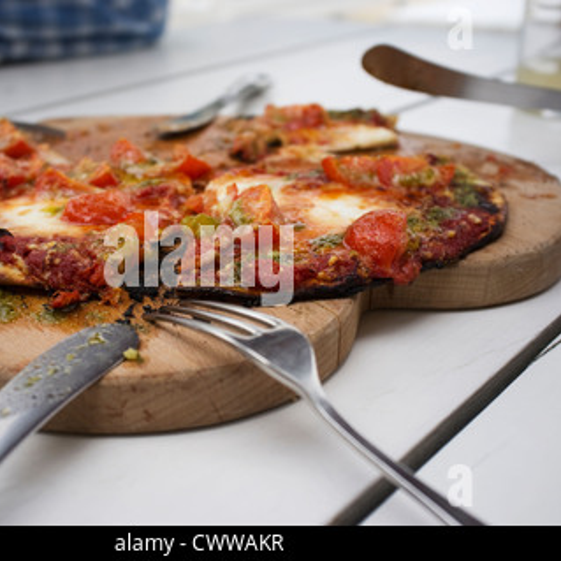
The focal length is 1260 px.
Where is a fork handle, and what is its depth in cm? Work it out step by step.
Pixel: (394, 468)
Opposite edges: (308, 396), (482, 524)
Apparent size = sqrt((482 - 308)**2 + (524 - 396)**2) = 216 px
Real size ~ 6.4 cm
Distance = focal length * real size / apparent size = 1260 * 6.4 / 216 = 37.3 cm
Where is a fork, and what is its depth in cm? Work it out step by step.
Pixel: (299, 378)
Opposite edges: (183, 301), (479, 523)
Apparent size = sqrt((479 - 183)**2 + (523 - 301)**2) = 370 px
Real size ~ 12.3 cm
Distance = focal length * real size / apparent size = 1260 * 12.3 / 370 = 41.9 cm
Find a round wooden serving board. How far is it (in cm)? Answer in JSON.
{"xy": [192, 356], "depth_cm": 43.6}
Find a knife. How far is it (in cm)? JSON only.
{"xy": [9, 422], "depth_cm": 39.1}
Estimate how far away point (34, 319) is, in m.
0.461
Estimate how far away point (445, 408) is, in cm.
43.7
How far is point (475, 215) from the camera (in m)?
0.518
